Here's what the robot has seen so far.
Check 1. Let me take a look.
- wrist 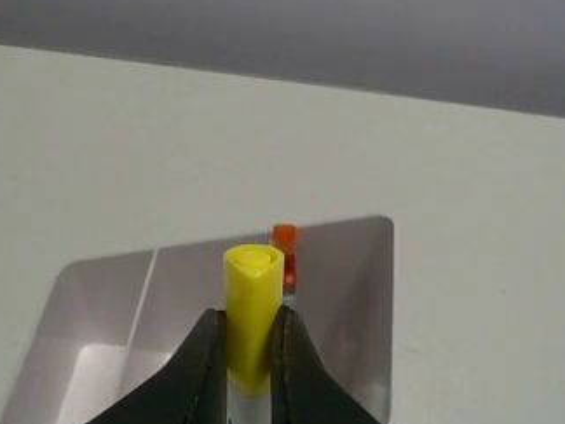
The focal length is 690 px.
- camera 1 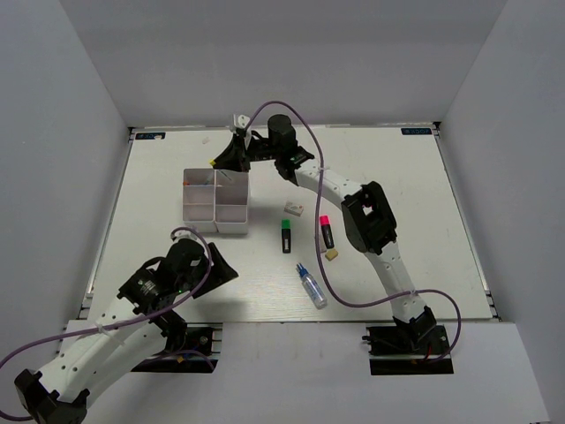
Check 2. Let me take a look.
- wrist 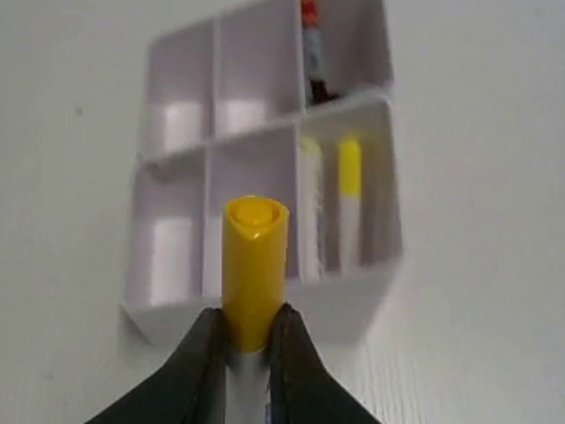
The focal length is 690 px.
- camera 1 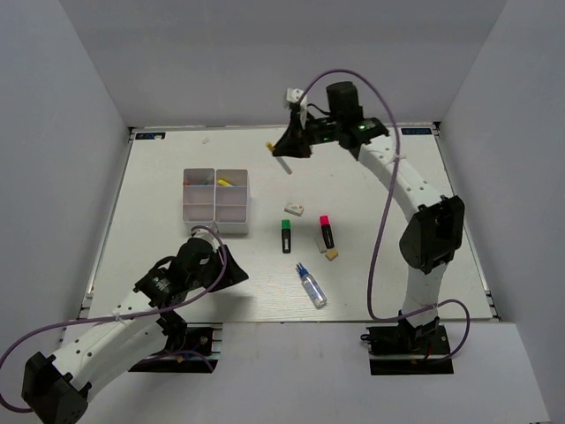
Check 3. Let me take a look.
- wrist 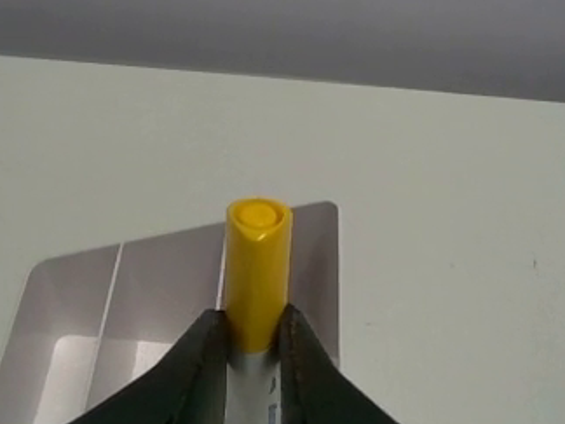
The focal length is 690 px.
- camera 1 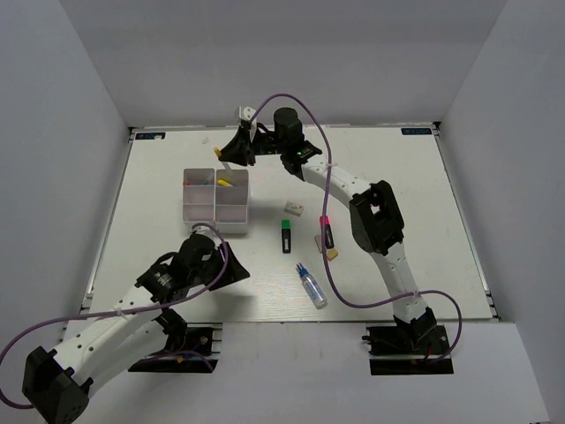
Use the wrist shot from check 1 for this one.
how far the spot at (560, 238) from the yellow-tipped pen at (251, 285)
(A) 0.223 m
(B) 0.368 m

B

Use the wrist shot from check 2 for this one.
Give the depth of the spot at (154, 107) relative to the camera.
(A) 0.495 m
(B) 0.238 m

A

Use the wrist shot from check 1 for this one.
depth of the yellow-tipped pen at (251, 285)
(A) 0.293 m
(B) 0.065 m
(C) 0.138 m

C

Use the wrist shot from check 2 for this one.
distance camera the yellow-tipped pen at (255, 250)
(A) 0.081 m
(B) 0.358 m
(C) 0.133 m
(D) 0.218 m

C

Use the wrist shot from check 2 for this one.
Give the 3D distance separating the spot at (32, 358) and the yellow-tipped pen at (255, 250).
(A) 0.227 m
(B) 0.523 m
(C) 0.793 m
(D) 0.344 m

D

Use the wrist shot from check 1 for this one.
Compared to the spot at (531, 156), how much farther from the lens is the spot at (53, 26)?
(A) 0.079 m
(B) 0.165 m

A

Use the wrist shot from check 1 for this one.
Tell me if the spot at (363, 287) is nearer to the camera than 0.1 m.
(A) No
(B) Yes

A

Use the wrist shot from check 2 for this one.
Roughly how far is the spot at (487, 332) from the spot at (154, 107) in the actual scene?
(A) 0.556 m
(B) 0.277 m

B

